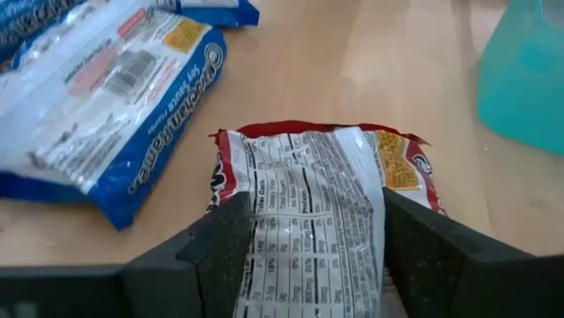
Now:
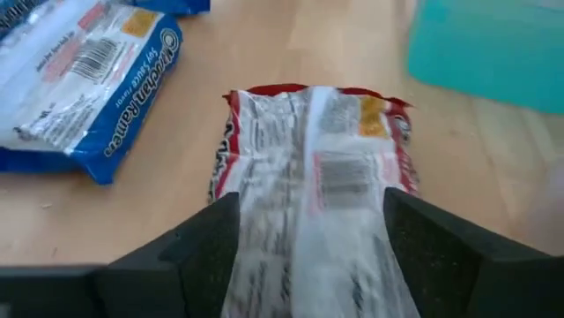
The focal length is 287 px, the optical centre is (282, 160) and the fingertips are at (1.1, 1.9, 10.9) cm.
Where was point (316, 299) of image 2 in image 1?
out of view
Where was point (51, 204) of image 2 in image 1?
[57, 243]
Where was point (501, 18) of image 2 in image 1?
out of view
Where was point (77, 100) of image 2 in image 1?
[105, 121]
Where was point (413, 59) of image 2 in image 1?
[484, 107]
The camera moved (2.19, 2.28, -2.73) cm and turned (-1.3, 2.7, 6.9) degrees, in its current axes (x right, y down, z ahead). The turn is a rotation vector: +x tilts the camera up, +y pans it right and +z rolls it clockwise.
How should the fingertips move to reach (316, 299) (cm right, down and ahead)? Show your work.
Match in image 1: out of view, so can't triangulate
Depth ~ 10.9 cm
Right of the camera = (x - centre x) * depth / focal length = (316 - 282) * 10.9 / 287 = 1.3 cm
Down from the camera = (y - centre y) * depth / focal length = (299 - 160) * 10.9 / 287 = 5.3 cm
From the fingertips = (right, down, depth) - fingertips = (1.3, 5.3, 10.9) - (1.1, 1.9, 10.9) = (0.2, 3.4, 0.0) cm
Between the fingers? no
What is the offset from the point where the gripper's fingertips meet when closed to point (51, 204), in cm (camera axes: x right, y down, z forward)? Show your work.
Match in image 1: (57, 243)
Lens distortion: small
Without the rotation = (57, 243) rotated by (1.3, -2.7, -6.9) degrees = (48, 267)
Shift in y = 267 - 204 = 63 px
Pixels from centre = 267 - 160 = 107 px
Depth = (focal length * move down - pixels from centre * move ahead) / shift = (287 * 2.28 - 107 * (-2.73)) / 63 = (654.36 - (-292.11)) / 63 = 946.47 / 63 = 15.0 cm
Right of the camera ~ -12.3 cm
Down from the camera ~ 2.4 cm
From the fingertips = (right, down, depth) - fingertips = (-12.3, 2.4, 15.0) - (1.1, 1.9, 10.9) = (-13.4, 0.5, 4.1) cm
Between the fingers? no
